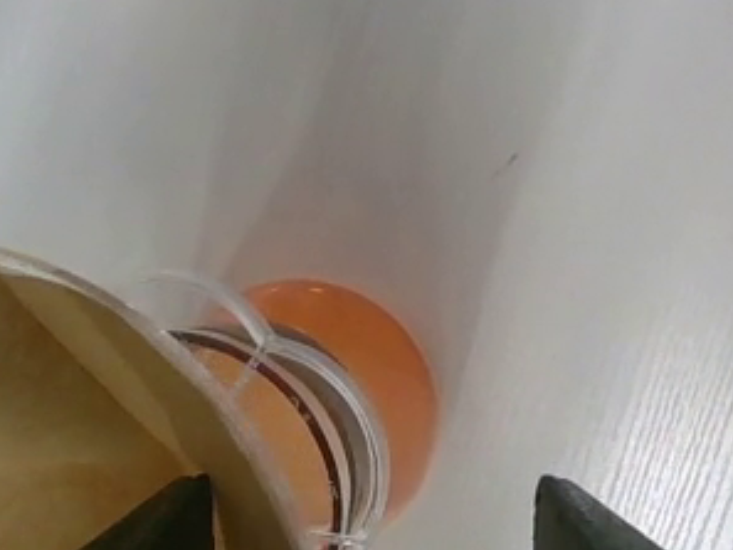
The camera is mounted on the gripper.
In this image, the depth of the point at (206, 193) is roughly 13 inches.
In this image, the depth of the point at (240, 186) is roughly 13 inches.
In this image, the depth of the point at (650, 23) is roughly 12 inches.
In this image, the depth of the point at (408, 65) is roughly 12 inches.
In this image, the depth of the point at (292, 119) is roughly 13 inches.
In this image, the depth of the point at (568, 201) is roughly 12 inches.
